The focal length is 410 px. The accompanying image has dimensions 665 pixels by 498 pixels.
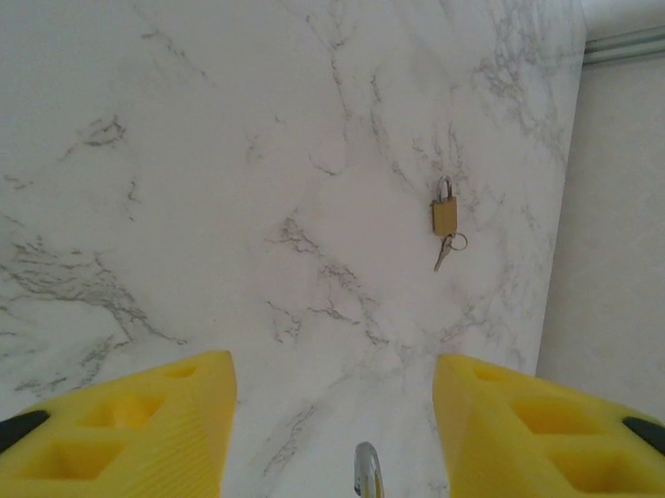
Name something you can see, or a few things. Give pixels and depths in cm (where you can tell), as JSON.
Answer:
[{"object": "thin pale silvery key", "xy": [366, 472]}, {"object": "small brass padlock", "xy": [446, 217], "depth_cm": 29.8}]

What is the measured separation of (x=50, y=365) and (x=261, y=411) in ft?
0.308

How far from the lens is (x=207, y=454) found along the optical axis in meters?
0.078

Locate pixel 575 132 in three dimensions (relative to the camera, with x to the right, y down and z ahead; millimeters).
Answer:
(407, -192, 673)

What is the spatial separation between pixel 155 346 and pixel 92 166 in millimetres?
65

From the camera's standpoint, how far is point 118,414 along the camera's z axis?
0.072 meters

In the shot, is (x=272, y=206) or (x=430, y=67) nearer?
(x=272, y=206)

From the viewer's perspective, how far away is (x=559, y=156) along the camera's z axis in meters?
0.585

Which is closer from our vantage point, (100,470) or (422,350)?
(100,470)

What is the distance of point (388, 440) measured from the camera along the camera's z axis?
282 millimetres

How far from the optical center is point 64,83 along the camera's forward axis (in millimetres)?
116

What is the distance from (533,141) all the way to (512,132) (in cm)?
8.1

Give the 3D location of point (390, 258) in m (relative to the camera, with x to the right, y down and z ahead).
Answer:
(0.038, 0.007, 0.259)

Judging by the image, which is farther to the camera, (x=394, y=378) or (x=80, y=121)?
(x=394, y=378)

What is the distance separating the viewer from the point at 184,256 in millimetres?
151

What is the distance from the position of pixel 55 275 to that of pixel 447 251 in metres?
0.267

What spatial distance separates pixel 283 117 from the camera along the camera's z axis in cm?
18.0

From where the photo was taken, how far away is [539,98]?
1.569 ft
